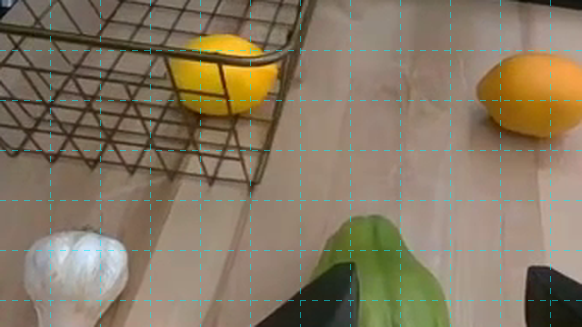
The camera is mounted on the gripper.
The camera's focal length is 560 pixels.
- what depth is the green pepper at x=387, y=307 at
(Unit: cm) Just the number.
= 24.7
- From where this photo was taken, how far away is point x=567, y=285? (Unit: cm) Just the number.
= 8.7
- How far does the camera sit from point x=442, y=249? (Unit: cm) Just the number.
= 33.1
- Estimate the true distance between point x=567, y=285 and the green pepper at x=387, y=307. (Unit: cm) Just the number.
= 16.6
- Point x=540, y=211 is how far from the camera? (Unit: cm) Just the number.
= 34.6
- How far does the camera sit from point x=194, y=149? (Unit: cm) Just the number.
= 39.3
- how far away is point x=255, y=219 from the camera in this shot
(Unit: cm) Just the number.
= 35.3
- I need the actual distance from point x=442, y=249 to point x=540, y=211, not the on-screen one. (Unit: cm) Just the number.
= 7.7
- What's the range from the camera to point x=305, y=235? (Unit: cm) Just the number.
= 34.3
